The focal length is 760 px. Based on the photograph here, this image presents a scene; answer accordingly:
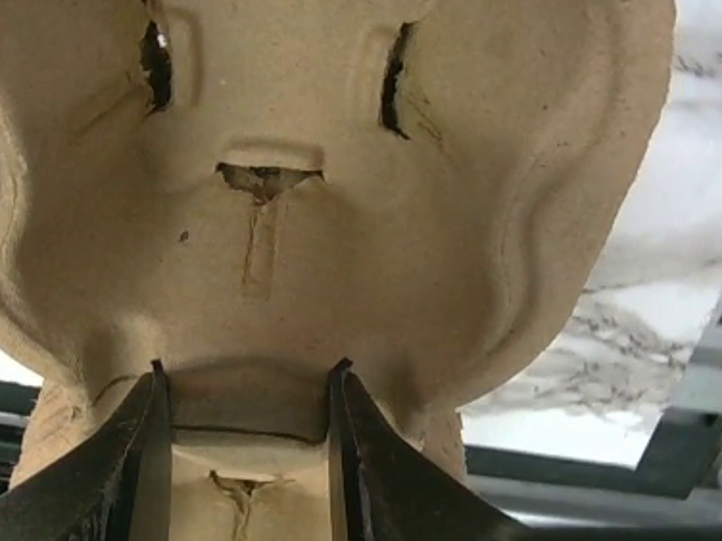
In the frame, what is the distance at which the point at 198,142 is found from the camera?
0.161 m

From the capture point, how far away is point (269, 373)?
5.72 inches

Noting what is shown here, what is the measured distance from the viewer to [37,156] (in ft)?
0.382

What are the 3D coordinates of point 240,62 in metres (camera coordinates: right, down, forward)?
(-0.024, -0.042, 0.150)

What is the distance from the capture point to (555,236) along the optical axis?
11.9 cm

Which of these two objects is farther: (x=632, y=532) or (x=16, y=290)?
(x=16, y=290)

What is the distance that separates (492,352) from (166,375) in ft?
0.197

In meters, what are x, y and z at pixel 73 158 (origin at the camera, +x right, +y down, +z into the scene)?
(-0.052, -0.020, 0.132)

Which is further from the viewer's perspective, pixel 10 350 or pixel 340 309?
pixel 340 309

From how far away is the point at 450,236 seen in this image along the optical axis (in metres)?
0.144

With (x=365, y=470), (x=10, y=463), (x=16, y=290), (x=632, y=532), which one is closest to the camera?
(x=632, y=532)

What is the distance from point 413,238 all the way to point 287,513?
67mm

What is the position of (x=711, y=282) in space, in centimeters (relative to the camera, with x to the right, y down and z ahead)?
(11.2, 0.4, 25.4)

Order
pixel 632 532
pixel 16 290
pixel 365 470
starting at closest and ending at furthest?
pixel 632 532 < pixel 365 470 < pixel 16 290

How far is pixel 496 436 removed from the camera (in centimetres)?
29.2

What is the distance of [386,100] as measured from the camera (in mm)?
154

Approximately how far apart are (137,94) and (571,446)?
8.52 inches

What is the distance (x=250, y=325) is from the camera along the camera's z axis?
14.8 cm

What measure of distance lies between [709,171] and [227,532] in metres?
0.173

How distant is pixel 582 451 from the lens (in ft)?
0.967

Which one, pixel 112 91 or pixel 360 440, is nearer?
pixel 360 440

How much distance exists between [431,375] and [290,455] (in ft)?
0.108

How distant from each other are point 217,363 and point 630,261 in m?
0.157
